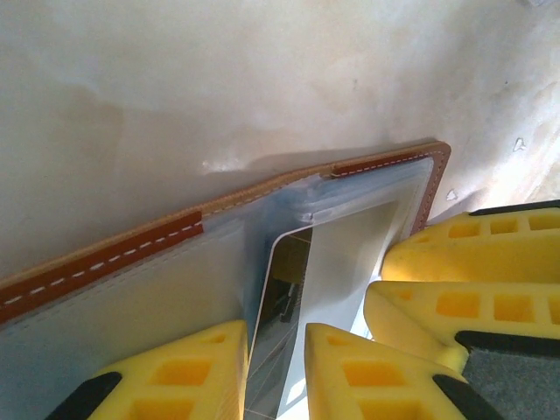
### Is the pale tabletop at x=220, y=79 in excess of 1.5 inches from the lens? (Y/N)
Y

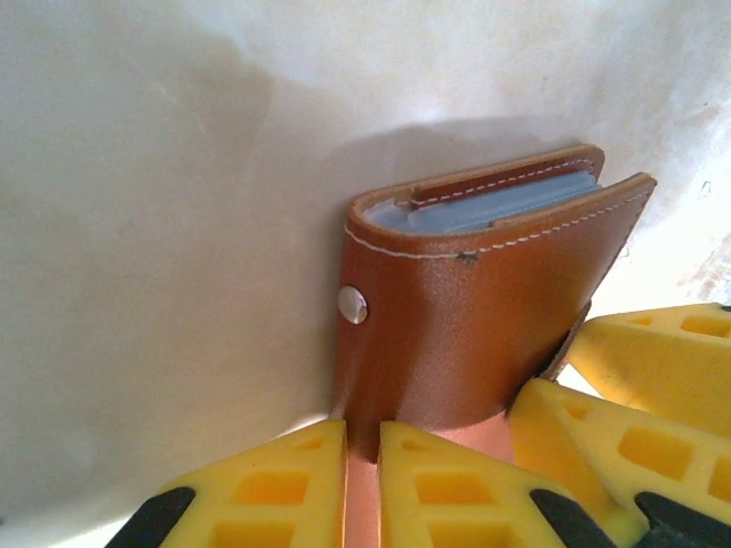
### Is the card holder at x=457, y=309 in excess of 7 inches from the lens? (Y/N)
N

